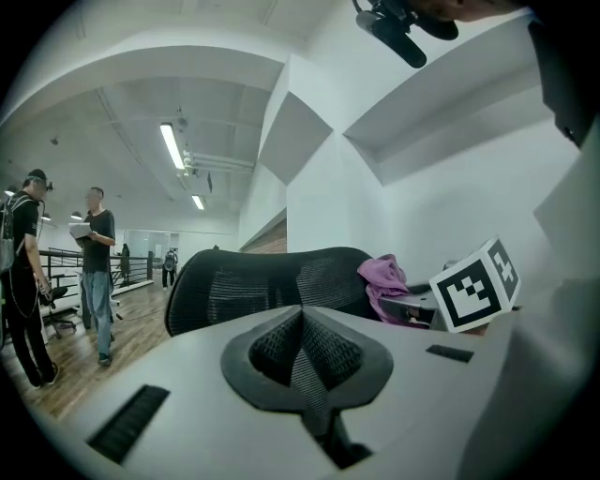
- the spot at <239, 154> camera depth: 241.1 centimetres
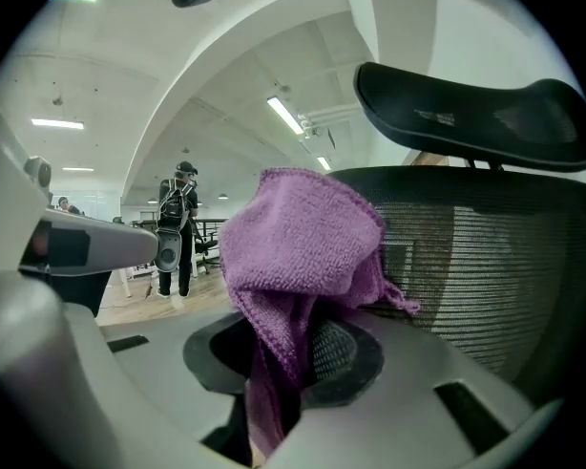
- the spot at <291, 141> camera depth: 371.0 centimetres
